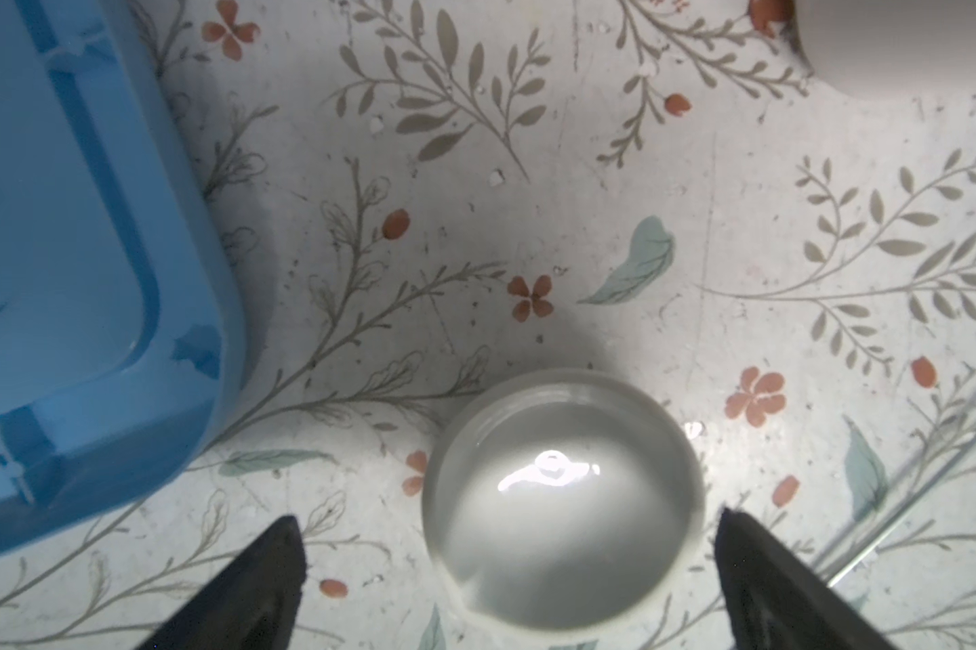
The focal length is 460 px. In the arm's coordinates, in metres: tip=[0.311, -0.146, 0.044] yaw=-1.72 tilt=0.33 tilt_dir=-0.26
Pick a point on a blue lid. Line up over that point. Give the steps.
Blue lid: at (51, 323)
Going straight down, the gripper lands at: (504, 487)
Offset right in the image ~ -0.108 m
Offset up in the image ~ 0.039 m
Image right, in the arm's axes = (cos(yaw), sin(yaw)) = (cos(-1.72), sin(-1.72)) = (-0.149, -0.989)
Image up, in the arm's axes = (-sin(yaw), cos(yaw)) = (0.989, -0.149)
Move = offset right * image right + offset up * image up = -0.108 * (-0.149, -0.989) + 0.039 * (0.989, -0.149) = (0.055, 0.101) m
Target = tip + move = (0.311, -0.146) + (0.055, 0.101) = (0.366, -0.045) m
Length of the move = sqrt(0.055**2 + 0.101**2) = 0.115 m
Lined up already (within 0.02 m)? 0.115 >= 0.02, so no
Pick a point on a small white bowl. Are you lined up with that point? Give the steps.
Small white bowl: at (562, 506)
Going straight down, the gripper lands at: (504, 487)
Offset right in the image ~ 0.015 m
Offset up in the image ~ -0.006 m
Image right, in the arm's axes = (cos(yaw), sin(yaw)) = (cos(-1.72), sin(-1.72)) = (-0.149, -0.989)
Image up, in the arm's axes = (-sin(yaw), cos(yaw)) = (0.989, -0.149)
Move = offset right * image right + offset up * image up = 0.015 * (-0.149, -0.989) + (-0.006) * (0.989, -0.149) = (-0.008, -0.014) m
Target = tip + move = (0.311, -0.146) + (-0.008, -0.014) = (0.303, -0.160) m
Length of the move = sqrt((-0.008)**2 + (-0.014)**2) = 0.016 m
Lined up (within 0.02 m)? 0.016 < 0.02, so yes
